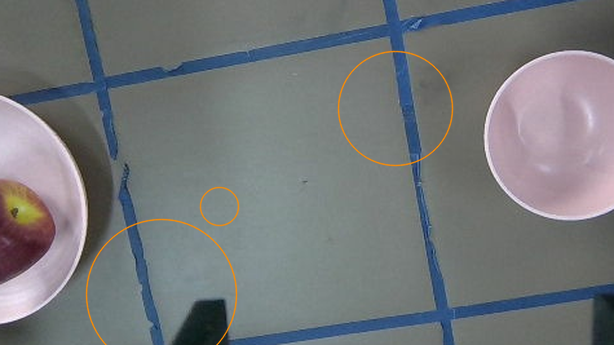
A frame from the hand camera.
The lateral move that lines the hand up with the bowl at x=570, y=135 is 0.14 m right.
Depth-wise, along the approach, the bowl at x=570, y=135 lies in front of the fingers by 0.30 m.
